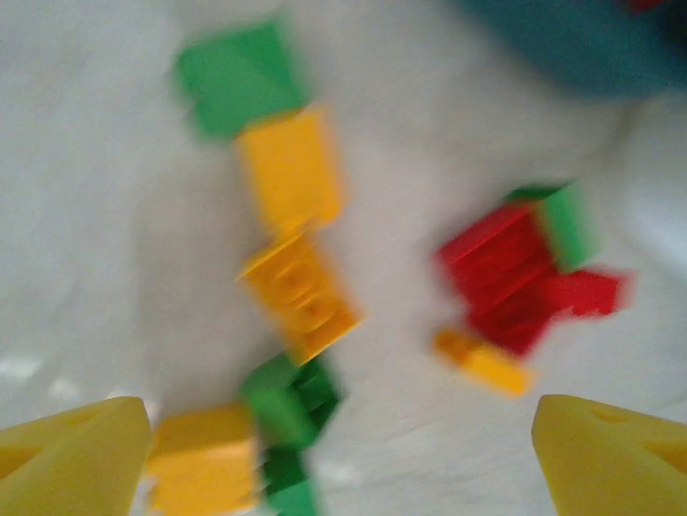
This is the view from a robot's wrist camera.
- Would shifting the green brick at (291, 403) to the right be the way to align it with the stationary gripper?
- yes
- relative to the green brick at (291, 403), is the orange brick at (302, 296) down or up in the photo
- up
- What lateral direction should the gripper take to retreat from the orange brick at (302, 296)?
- right
